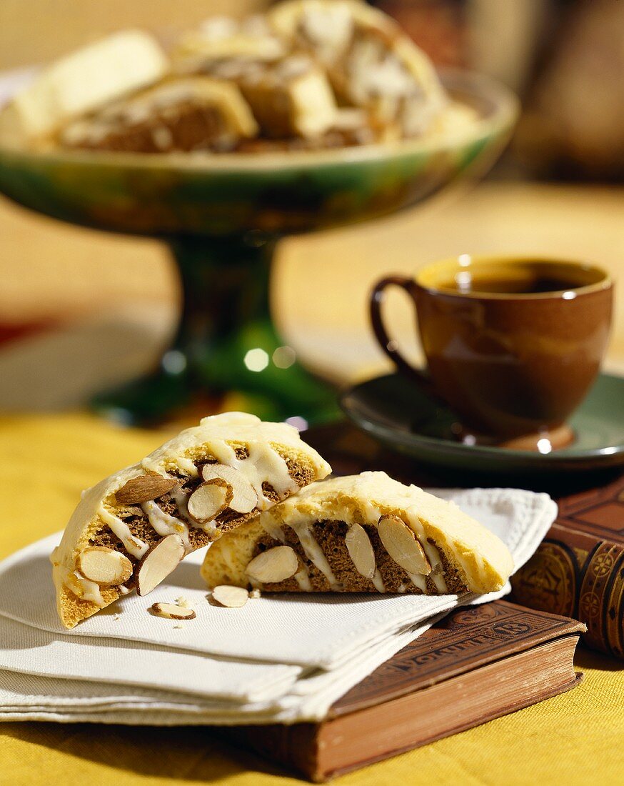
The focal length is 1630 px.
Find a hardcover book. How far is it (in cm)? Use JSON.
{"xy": [431, 692], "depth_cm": 52.0}
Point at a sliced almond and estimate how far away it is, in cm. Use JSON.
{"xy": [403, 544], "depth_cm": 55.2}
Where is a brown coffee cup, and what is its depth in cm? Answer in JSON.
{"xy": [506, 339], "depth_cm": 65.5}
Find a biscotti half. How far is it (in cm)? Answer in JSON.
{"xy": [362, 543], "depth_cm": 55.6}
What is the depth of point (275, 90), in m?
0.819
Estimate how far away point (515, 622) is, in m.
0.548
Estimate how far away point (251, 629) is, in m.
0.532
